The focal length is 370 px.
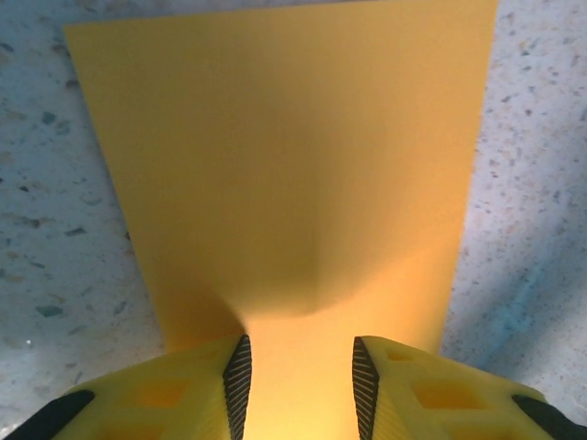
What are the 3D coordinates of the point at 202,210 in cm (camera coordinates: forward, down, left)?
(7.8, -0.2, 1.9)

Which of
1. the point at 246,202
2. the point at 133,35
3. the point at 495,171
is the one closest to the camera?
the point at 133,35

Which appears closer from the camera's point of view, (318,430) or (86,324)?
(86,324)

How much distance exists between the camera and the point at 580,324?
8.87 inches

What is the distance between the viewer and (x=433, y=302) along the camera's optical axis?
0.135 meters

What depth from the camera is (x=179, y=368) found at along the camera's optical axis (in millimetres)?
71

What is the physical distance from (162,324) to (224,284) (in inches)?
0.66

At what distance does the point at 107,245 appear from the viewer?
0.242 feet

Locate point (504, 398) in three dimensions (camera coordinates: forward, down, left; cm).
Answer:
(6.0, 2.9, -3.5)

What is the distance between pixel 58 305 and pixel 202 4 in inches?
2.49

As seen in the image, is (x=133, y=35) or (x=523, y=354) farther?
(x=523, y=354)

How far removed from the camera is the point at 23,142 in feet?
0.199

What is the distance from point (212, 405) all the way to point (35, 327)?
0.041m

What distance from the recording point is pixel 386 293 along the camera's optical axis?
0.119 metres

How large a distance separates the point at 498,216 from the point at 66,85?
13.5cm

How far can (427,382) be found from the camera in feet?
0.223

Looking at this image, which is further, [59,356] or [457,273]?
[457,273]

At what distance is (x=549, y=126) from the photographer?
126 mm

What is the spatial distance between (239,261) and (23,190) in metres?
0.043

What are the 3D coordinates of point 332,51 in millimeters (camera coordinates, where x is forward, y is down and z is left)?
(77, -35, -8)

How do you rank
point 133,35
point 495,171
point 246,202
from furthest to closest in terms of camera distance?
point 495,171, point 246,202, point 133,35

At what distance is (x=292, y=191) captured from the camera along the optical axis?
86 mm

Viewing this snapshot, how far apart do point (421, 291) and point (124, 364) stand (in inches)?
3.69
